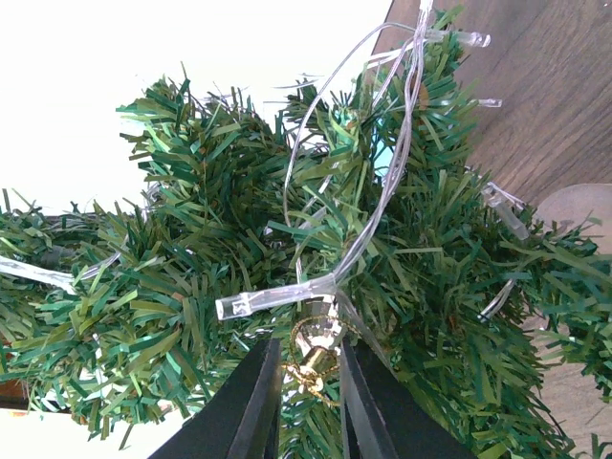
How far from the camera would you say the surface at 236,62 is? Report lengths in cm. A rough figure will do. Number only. 63
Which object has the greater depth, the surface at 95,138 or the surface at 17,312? surface at 95,138
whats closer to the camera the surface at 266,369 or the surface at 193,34 surface at 266,369
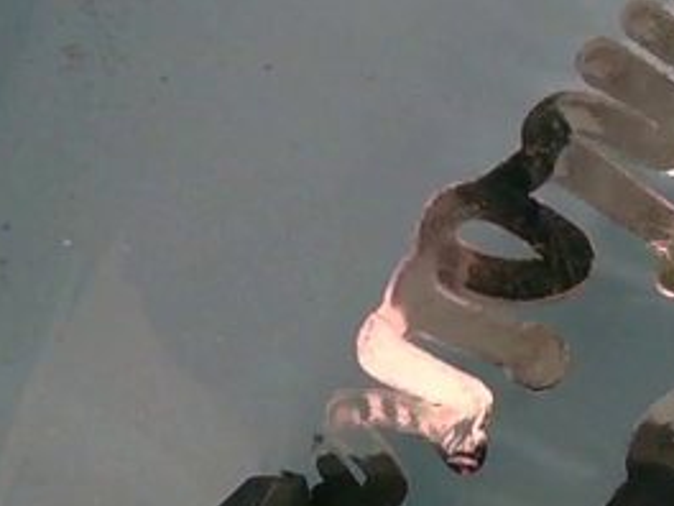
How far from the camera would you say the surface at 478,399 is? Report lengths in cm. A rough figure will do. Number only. 9
